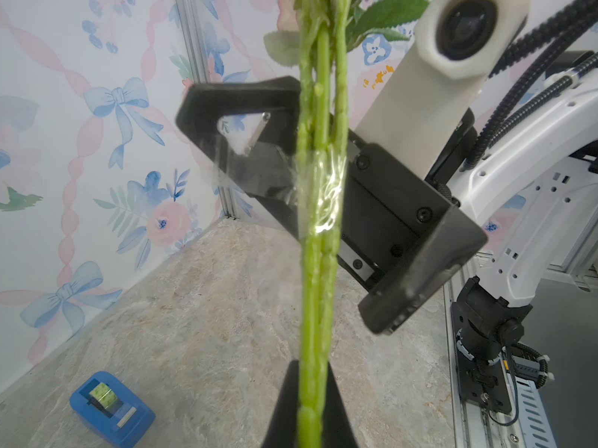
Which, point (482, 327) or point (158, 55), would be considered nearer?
point (482, 327)

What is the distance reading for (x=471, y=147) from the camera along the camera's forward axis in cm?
21.2

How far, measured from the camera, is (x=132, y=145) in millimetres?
618

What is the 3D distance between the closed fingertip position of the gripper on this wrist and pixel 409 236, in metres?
0.08

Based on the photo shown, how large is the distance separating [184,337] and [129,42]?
61.8 cm

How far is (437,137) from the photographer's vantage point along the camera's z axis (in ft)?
0.40

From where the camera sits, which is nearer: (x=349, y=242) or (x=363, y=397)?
(x=349, y=242)

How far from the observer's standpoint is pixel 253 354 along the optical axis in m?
0.48

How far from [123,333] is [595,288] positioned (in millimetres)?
1052

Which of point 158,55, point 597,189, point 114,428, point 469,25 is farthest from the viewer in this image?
point 158,55

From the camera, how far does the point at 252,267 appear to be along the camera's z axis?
0.68 m

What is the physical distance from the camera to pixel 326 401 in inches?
2.72

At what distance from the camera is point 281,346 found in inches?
19.18

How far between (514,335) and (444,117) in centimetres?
39.9

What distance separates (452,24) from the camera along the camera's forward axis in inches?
4.13

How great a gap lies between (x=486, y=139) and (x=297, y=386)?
0.23m

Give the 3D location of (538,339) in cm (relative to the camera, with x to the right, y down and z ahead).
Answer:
(46.3, 20.9, 46.3)

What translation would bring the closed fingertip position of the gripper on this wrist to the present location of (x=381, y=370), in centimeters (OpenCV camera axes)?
(14.3, 19.2, 34.3)

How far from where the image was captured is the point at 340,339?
48.7cm

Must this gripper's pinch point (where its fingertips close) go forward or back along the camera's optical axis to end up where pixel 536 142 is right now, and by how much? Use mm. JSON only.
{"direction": "forward", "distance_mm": 123}

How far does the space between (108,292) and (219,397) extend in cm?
39.2

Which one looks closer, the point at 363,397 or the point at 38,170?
the point at 363,397

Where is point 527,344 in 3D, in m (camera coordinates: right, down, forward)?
(0.435, 0.215, 0.456)

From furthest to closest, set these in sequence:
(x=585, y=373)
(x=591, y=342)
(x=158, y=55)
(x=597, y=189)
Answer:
(x=158, y=55)
(x=591, y=342)
(x=585, y=373)
(x=597, y=189)

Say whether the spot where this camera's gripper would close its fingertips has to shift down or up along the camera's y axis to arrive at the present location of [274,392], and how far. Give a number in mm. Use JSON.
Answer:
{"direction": "down", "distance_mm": 215}

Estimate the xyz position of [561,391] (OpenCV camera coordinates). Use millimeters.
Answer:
(430, 256, 388)

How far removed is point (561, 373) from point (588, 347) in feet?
0.31
